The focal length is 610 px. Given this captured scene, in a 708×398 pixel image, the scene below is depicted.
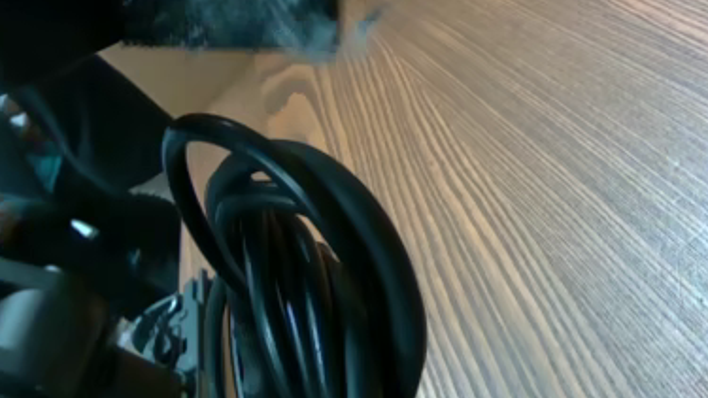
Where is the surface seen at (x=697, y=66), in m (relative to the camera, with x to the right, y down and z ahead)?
(0.168, -0.064, 0.299)

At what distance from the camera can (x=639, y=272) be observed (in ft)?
0.846

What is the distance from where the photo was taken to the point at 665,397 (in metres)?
0.220

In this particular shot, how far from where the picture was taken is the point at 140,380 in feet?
1.214

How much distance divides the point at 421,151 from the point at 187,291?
22.7 cm

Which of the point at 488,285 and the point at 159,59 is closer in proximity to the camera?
the point at 488,285

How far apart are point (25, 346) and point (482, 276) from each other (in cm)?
23.8

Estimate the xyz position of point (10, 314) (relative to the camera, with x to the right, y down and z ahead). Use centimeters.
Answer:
(-18.0, 6.0, 31.8)

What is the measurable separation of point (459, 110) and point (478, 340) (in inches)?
7.13

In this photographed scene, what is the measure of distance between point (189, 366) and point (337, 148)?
211 millimetres

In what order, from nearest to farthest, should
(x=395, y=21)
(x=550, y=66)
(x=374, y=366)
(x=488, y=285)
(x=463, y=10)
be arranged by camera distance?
(x=374, y=366) → (x=488, y=285) → (x=550, y=66) → (x=463, y=10) → (x=395, y=21)

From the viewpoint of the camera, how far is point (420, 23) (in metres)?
0.541

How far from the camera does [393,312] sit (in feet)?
0.270

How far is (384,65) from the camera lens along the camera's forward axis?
1.775ft

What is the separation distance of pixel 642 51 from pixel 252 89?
1.695ft

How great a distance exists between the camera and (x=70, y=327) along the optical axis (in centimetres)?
32.9

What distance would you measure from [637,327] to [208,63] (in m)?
0.705

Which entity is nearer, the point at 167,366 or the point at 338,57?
the point at 167,366

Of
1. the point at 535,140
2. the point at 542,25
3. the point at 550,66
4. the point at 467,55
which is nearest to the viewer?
the point at 535,140

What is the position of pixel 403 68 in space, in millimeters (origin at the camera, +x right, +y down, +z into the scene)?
(41, -107, 515)

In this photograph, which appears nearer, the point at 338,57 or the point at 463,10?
the point at 463,10

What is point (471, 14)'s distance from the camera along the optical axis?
1.600ft

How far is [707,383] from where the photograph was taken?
0.213 meters
